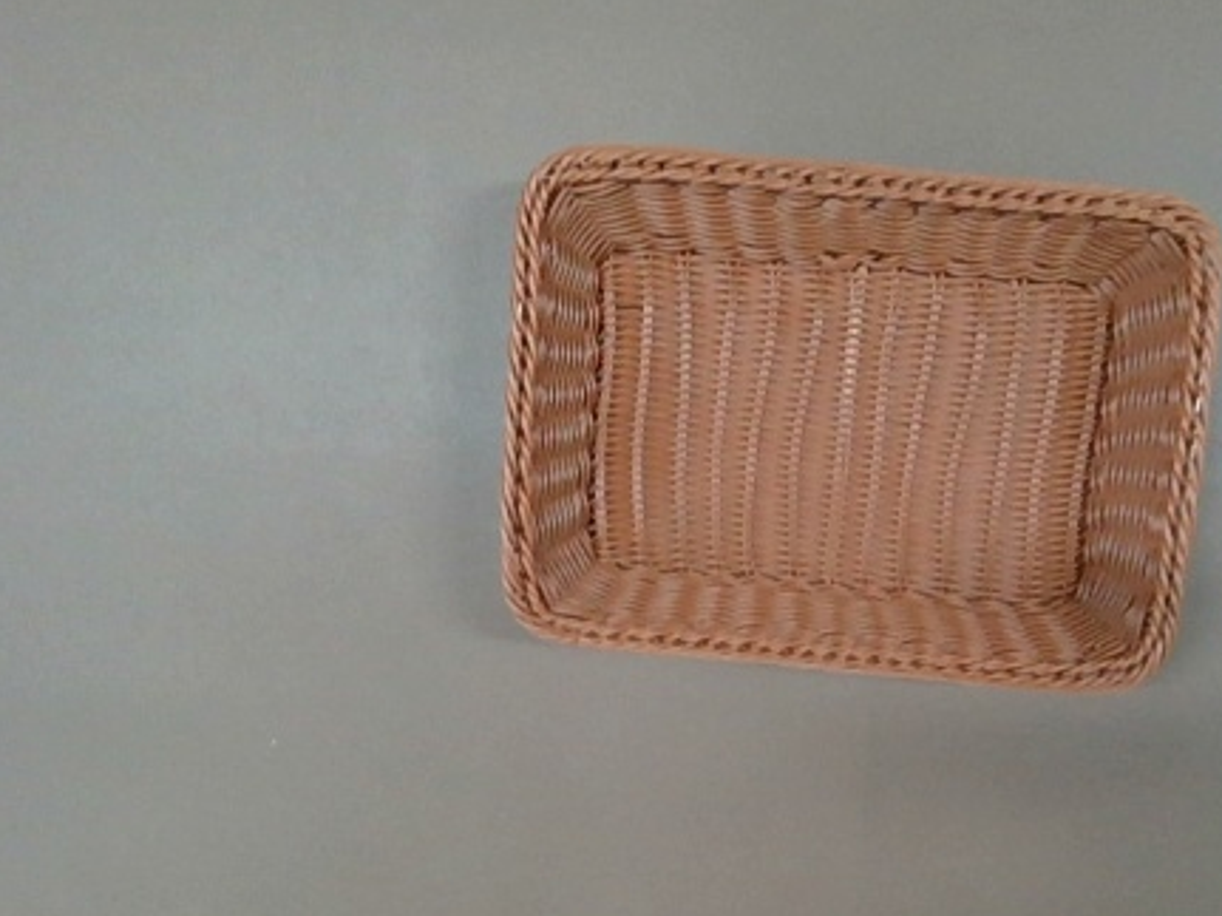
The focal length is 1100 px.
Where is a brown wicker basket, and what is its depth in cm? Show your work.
Pixel: (869, 421)
Endpoints: (511, 385), (1200, 450)
Apparent size = sqrt((1200 - 511)^2 + (450 - 385)^2) = 692 px
Real size: about 34.0 cm
Depth = focal length * real size / apparent size = 1100 * 34.0 / 692 = 54.0 cm
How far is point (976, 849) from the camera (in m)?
0.637
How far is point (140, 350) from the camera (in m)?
0.605
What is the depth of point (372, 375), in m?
0.605
